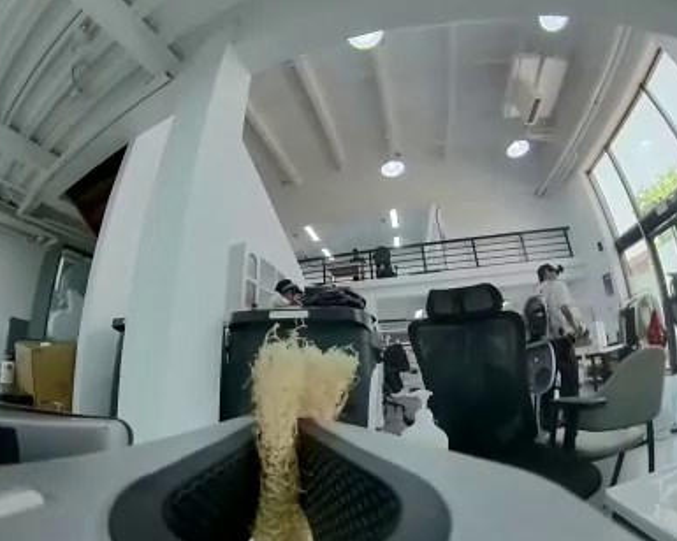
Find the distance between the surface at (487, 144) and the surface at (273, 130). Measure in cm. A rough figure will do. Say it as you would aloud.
four hundred eighty-six centimetres
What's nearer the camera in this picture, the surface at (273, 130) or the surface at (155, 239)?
the surface at (155, 239)
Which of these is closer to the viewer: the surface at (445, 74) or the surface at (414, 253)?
the surface at (445, 74)
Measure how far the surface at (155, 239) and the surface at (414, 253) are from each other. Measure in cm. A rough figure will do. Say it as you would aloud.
six hundred twenty-two centimetres
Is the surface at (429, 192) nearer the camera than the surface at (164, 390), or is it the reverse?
the surface at (164, 390)
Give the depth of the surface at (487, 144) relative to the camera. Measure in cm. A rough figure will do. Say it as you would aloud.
five hundred sixty-nine centimetres
